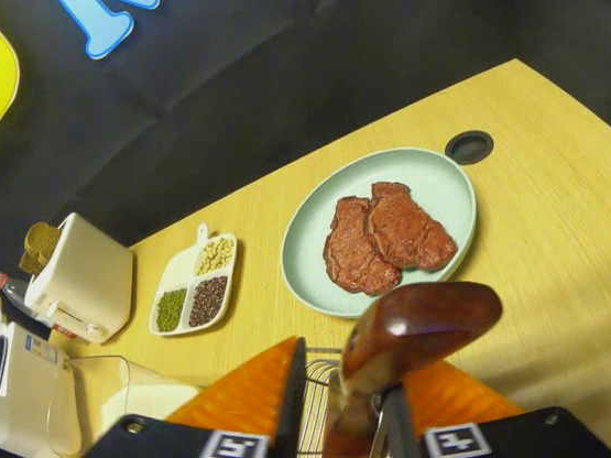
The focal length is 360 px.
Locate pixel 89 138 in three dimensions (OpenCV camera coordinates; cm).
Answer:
(-42.8, -18.6, 57.9)

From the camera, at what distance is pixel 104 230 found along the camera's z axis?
2.411 ft

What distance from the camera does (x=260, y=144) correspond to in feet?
1.969

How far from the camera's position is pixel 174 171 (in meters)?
0.641

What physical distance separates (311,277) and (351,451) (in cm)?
22.3

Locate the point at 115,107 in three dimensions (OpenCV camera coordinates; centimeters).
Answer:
(-35.4, -23.8, 54.2)

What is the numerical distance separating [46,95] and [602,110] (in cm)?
102.8

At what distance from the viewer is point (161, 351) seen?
41.8 centimetres

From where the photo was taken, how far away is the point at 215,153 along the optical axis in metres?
0.615

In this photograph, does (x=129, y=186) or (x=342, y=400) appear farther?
(x=129, y=186)

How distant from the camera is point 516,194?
26.8 cm

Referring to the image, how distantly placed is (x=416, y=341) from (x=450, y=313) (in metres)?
0.010

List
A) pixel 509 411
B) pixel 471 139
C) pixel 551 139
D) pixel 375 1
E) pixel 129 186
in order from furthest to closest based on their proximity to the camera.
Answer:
pixel 129 186
pixel 375 1
pixel 471 139
pixel 551 139
pixel 509 411

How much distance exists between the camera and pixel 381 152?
0.362 metres

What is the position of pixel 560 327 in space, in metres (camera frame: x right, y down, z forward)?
(0.168, 0.082, 0.184)

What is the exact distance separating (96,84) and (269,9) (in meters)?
0.345

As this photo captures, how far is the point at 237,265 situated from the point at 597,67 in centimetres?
64.7

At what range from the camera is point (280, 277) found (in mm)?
381

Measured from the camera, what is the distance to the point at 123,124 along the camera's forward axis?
568 millimetres

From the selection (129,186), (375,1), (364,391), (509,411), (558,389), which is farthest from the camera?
(129,186)

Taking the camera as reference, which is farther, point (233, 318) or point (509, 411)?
point (233, 318)

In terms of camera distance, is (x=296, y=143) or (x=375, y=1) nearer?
(x=375, y=1)

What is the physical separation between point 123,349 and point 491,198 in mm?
546
